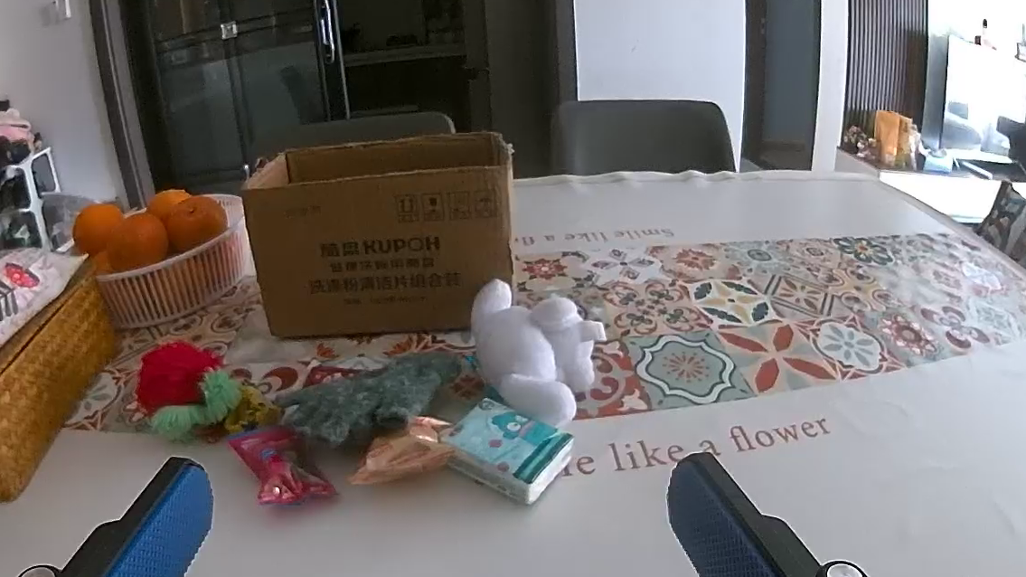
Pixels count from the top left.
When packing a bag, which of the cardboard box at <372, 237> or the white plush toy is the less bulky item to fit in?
the white plush toy
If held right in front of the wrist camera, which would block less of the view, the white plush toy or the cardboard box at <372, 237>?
the white plush toy
